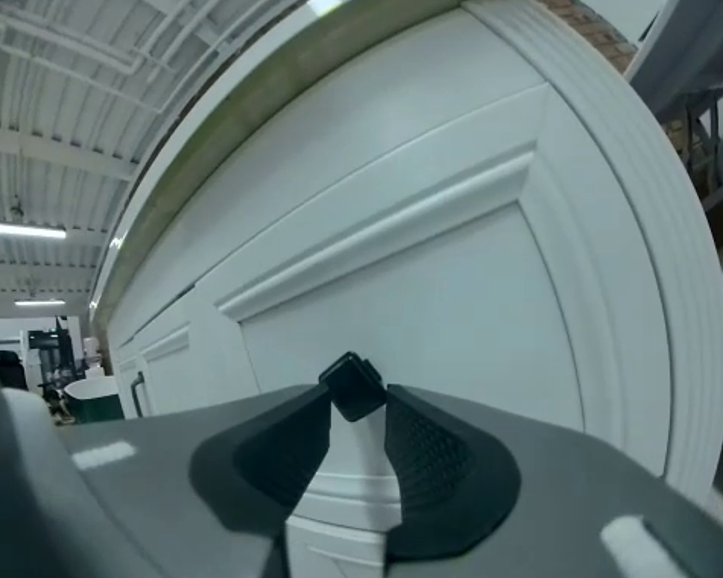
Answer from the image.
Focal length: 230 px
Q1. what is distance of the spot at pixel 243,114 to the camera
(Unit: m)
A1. 0.133 metres

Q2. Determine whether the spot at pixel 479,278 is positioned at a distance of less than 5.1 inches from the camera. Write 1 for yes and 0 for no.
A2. 1

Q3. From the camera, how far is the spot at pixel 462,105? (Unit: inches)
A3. 3.4 inches

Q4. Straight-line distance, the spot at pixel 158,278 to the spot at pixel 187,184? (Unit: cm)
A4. 12.8 centimetres

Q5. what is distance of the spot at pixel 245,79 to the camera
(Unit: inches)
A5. 4.3 inches

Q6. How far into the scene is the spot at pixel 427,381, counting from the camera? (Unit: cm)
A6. 10.1 centimetres

